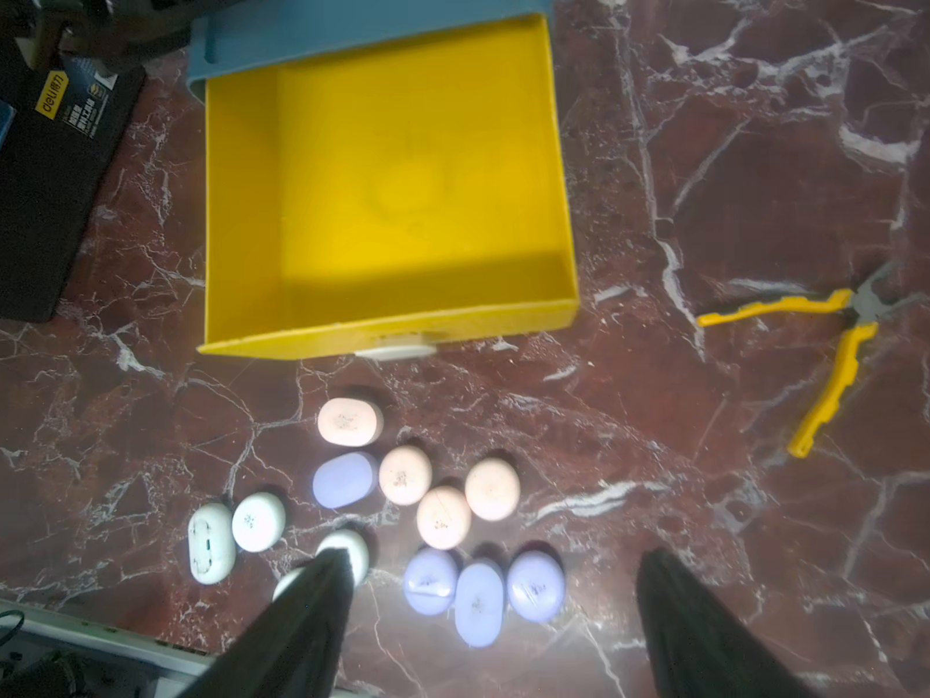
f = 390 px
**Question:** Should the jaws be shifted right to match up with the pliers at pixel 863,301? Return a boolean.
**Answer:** True

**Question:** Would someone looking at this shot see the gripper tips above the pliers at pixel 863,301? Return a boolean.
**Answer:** False.

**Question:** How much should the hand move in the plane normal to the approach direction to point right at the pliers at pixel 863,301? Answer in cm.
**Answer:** It's 31.3 cm to the right and 3.0 cm down.

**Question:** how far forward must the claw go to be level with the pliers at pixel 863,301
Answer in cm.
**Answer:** About 25.1 cm, forward only.

